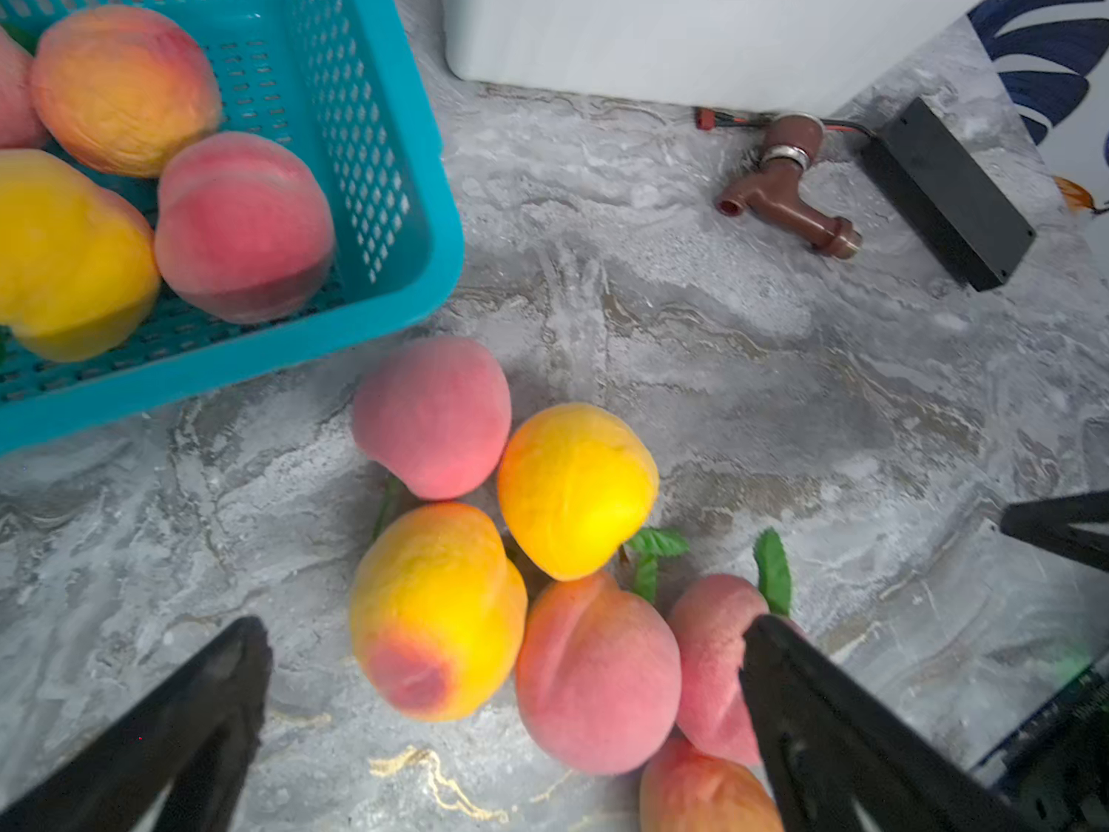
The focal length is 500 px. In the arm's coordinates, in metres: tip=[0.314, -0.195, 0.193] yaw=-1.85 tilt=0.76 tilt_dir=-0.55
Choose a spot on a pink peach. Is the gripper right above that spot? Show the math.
Pink peach: pixel (247, 223)
Spot straight below the gripper: (442, 572)
Gap right in the image ≈ -0.084 m
Gap up in the image ≈ 0.130 m
Image right, in the arm's axes = (cos(yaw), sin(yaw)) = (cos(-1.85), sin(-1.85)) = (-0.276, -0.961)
Image up, in the arm's axes = (-sin(yaw), cos(yaw)) = (0.961, -0.276)
Move = gap right · image right + gap up · image up = -0.084 · (-0.276, -0.961) + 0.130 · (0.961, -0.276) = (0.148, 0.045) m
New position = tip + move = (0.314, -0.195) + (0.148, 0.045) = (0.462, -0.150) m
Length of the move = √(0.148² + 0.045²) = 0.155 m
Lined up (within 0.02 m)? 0.155 ≥ 0.02, so no
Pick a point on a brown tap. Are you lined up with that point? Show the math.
Brown tap: pixel (765, 192)
Spot straight below the gripper: (442, 572)
Gap right in the image ≈ 0.223 m
Gap up in the image ≈ 0.220 m
Image right, in the arm's axes = (cos(yaw), sin(yaw)) = (cos(-1.85), sin(-1.85)) = (-0.276, -0.961)
Image up, in the arm's axes = (-sin(yaw), cos(yaw)) = (0.961, -0.276)
Move = gap right · image right + gap up · image up = 0.223 · (-0.276, -0.961) + 0.220 · (0.961, -0.276) = (0.150, -0.275) m
New position = tip + move = (0.314, -0.195) + (0.150, -0.275) = (0.464, -0.470) m
Length of the move = √(0.150² + (-0.275)²) = 0.313 m
Lined up (within 0.02 m)? 0.313 ≥ 0.02, so no
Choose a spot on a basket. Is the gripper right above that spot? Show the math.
Basket: pixel (286, 10)
Spot straight below the gripper: (442, 572)
Gap right in the image ≈ -0.094 m
Gap up in the image ≈ 0.286 m
Image right, in the arm's axes = (cos(yaw), sin(yaw)) = (cos(-1.85), sin(-1.85)) = (-0.276, -0.961)
Image up, in the arm's axes = (-sin(yaw), cos(yaw)) = (0.961, -0.276)
Move = gap right · image right + gap up · image up = -0.094 · (-0.276, -0.961) + 0.286 · (0.961, -0.276) = (0.301, 0.011) m
New position = tip + move = (0.314, -0.195) + (0.301, 0.011) = (0.615, -0.184) m
Length of the move = √(0.301² + 0.011²) = 0.301 m
Lined up (within 0.02 m)? 0.301 ≥ 0.02, so no
